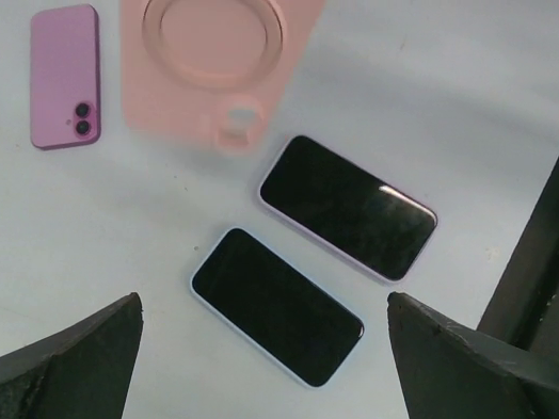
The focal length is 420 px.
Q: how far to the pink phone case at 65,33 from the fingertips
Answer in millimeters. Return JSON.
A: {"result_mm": 419}
